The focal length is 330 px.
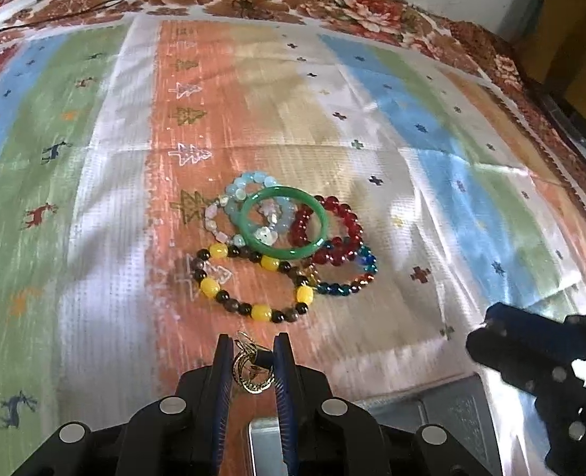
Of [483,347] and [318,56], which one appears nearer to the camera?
[483,347]

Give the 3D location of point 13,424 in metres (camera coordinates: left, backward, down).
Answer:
(0.173, -0.122, 0.115)

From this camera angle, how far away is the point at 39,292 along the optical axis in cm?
18.1

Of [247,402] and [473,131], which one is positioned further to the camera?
[473,131]

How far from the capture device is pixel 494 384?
224 millimetres

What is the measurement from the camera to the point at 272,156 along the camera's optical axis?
1.070 feet

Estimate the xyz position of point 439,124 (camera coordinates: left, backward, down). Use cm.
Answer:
(-24.4, -48.1, -18.8)

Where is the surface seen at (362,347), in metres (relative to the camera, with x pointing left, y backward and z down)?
(-0.053, -0.229, 0.079)

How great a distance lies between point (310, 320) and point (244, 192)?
0.125 meters

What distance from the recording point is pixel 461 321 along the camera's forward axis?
0.259 metres

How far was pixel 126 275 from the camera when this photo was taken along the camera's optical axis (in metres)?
0.211

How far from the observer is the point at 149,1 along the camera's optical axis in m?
0.550

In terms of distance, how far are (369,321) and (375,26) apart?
0.828 meters

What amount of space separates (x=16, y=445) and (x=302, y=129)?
39.8 centimetres

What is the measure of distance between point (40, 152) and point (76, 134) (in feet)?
0.145

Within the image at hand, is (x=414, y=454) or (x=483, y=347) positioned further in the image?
(x=483, y=347)

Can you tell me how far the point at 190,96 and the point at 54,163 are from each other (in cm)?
18.4

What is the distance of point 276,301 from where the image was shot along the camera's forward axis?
0.236 meters

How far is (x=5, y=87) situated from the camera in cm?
30.9

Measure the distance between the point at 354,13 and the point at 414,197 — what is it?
689 millimetres

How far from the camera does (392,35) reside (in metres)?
0.743

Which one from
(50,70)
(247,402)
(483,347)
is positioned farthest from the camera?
(50,70)

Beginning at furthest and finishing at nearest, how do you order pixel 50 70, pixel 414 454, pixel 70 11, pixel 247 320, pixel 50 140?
pixel 70 11, pixel 50 70, pixel 50 140, pixel 247 320, pixel 414 454
